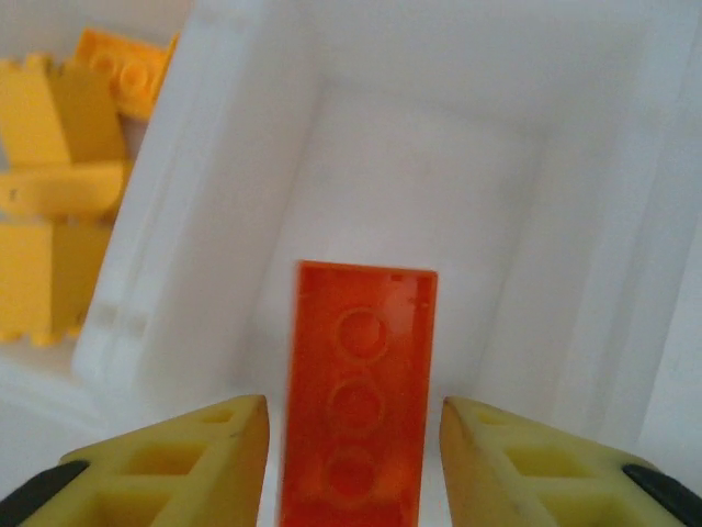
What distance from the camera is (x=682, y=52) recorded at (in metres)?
0.104

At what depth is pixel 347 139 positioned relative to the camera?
0.617 feet

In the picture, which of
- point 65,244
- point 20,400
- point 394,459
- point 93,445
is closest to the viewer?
point 93,445

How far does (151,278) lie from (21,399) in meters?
0.102

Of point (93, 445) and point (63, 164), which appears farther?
point (63, 164)

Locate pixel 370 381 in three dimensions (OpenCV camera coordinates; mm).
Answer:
(4, 25, 90)

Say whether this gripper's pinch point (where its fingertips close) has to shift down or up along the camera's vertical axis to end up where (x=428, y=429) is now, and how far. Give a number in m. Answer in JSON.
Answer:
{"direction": "down", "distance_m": 0.034}

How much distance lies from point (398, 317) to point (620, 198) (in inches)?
2.48

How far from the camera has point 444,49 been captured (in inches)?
5.68

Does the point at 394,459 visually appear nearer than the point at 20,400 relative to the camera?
Yes

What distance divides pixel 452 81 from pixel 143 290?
130 millimetres

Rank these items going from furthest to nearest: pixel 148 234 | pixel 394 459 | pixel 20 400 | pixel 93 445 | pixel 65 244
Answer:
pixel 20 400 → pixel 65 244 → pixel 148 234 → pixel 394 459 → pixel 93 445

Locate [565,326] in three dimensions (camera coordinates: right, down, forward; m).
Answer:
(0.053, 0.015, 0.105)

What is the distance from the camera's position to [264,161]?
0.489ft

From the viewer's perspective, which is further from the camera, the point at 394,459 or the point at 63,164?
the point at 63,164

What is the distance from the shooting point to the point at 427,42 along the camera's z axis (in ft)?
0.469

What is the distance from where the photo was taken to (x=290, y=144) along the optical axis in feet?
0.555

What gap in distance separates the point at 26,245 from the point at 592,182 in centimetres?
17.5

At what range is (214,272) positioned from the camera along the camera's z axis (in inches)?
5.37

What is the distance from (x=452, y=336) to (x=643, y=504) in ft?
0.402

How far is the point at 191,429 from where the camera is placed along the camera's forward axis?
7.4cm

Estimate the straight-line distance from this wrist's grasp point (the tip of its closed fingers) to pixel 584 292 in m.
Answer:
0.061

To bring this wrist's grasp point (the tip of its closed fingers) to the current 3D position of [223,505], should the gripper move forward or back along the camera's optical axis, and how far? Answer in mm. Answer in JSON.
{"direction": "back", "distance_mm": 29}

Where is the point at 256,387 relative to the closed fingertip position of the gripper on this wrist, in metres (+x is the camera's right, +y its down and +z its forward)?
(-0.041, 0.019, 0.091)

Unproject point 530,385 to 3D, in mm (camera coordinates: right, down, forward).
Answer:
(49, 33, 116)

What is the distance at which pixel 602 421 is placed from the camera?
0.098 meters

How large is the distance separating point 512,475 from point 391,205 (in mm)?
135
